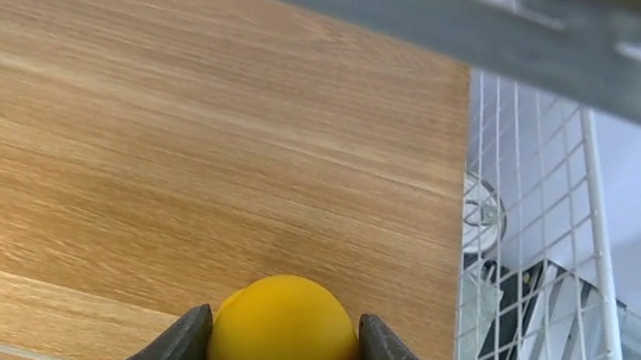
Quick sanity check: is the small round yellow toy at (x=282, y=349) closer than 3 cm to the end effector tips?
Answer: yes
